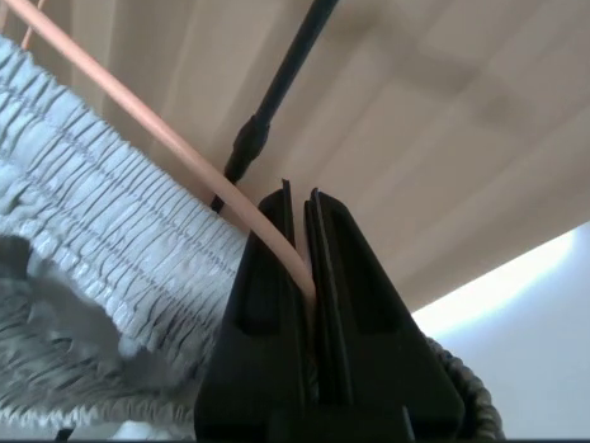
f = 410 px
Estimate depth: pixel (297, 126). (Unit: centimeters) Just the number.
76.7
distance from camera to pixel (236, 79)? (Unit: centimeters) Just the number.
68.5
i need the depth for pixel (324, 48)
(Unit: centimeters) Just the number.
62.3
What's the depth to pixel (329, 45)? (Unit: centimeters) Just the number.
62.3
